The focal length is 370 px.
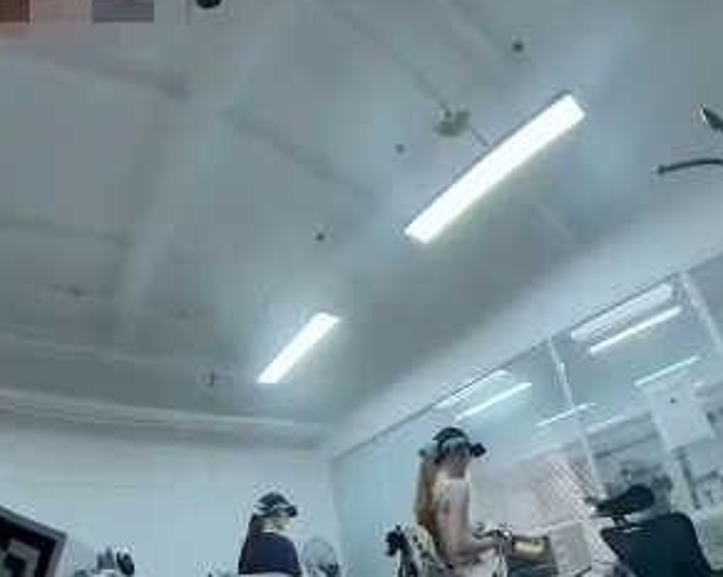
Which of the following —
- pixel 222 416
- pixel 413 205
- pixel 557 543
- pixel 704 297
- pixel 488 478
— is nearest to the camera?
pixel 557 543

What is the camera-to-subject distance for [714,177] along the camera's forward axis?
78.54 inches

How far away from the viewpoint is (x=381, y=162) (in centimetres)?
304.2

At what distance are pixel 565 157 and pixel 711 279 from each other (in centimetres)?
136.4

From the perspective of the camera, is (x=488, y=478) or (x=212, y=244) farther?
(x=212, y=244)

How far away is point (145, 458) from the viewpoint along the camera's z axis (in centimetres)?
384.3

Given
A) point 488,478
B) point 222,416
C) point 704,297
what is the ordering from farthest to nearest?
point 222,416 → point 488,478 → point 704,297

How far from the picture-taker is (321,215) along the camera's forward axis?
11.116 ft

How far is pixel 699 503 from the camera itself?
1.341 metres

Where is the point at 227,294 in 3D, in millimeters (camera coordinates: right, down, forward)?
(-1338, 27, 3991)

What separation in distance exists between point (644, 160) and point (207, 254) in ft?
11.889

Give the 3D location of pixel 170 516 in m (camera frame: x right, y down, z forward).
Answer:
(-2.151, 2.143, 3.510)

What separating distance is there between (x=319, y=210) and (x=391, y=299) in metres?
1.222

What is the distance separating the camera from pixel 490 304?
3.255 m

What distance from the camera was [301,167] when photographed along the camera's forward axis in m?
3.043

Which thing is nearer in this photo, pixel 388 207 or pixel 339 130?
pixel 339 130

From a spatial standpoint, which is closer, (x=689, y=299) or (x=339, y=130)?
(x=689, y=299)

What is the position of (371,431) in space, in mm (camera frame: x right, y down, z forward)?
(54, 1526, 3979)

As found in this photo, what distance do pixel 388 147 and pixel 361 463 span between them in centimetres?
310.2

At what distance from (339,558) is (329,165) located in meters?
3.951

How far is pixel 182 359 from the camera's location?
15.020 ft

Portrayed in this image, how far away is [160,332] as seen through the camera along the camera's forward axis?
13.947ft

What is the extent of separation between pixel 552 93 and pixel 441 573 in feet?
9.907
